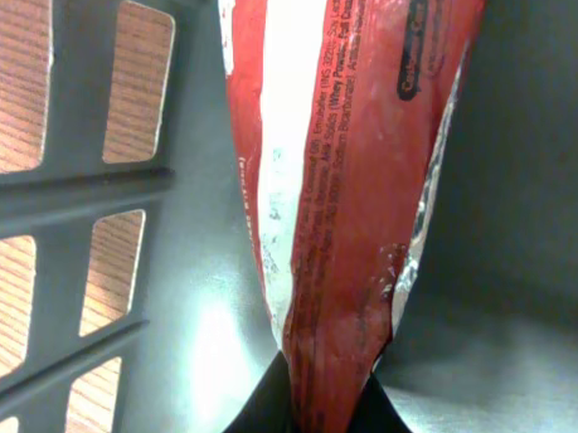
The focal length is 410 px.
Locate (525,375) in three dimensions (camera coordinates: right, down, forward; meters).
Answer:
(0.051, 0.034, 0.084)

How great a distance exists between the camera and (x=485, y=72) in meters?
0.07

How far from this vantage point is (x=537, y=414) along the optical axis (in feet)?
0.28

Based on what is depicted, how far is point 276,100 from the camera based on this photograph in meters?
0.06

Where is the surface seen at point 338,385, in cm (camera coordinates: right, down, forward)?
(0.8, 2.8, 6.7)

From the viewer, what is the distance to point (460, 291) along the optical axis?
0.278 ft

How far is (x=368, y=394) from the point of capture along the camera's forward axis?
2.60 inches

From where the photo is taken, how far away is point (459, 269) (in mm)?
84

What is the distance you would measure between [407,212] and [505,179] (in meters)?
0.03

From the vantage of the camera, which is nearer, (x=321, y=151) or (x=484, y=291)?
(x=321, y=151)

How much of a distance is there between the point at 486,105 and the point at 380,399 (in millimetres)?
57

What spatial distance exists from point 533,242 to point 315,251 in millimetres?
47

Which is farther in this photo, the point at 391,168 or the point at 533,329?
the point at 533,329

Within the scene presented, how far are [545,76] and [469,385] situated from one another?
66 millimetres

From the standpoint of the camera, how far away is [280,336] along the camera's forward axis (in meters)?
0.07

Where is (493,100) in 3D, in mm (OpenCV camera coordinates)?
(38, -22, 75)

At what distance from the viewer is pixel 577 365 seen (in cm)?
8.0

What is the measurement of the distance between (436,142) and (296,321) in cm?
3.5

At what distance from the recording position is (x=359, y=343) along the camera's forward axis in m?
0.06
